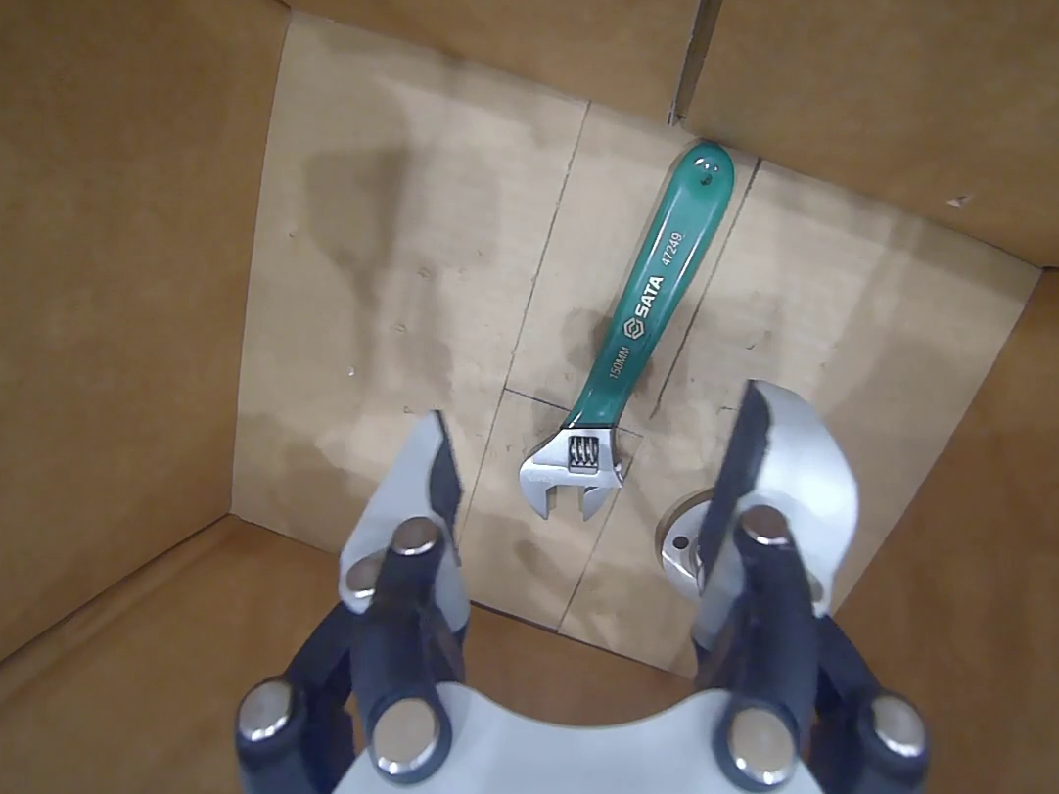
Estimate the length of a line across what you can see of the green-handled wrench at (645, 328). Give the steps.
Physical size ≈ 12.9 cm
Edges: (567, 484), (731, 161)
Size in the image = √((731 − 567)² + (484 − 161)²) = 362 px
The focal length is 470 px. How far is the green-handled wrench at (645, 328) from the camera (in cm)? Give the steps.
Depth = focal length × physical size / size in the image = 470 × 12.9 / 362 = 16.7 cm
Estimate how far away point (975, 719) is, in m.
0.124
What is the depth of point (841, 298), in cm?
16.1
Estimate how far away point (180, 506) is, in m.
0.191
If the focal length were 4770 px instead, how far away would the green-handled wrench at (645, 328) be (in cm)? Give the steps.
Depth = focal length × physical size / size in the image = 4770 × 12.9 / 362 = 170.0 cm
